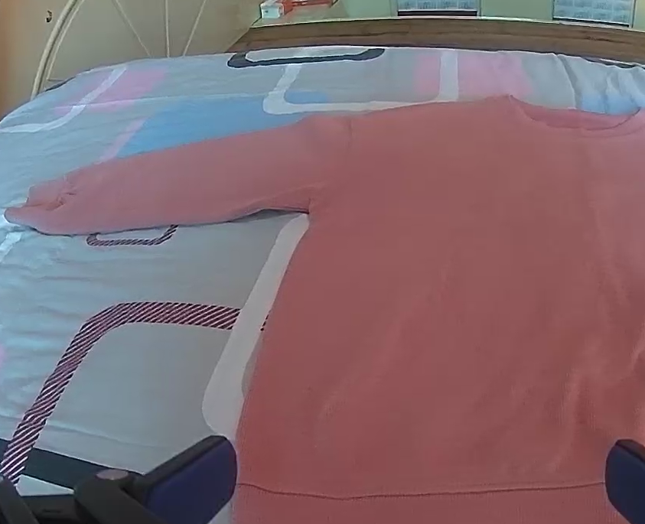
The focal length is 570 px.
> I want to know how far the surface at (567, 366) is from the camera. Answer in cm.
34
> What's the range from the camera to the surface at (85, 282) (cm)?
51
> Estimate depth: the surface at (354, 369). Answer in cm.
37
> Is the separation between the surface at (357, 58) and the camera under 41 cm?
No.
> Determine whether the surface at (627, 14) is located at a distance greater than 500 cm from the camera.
No.
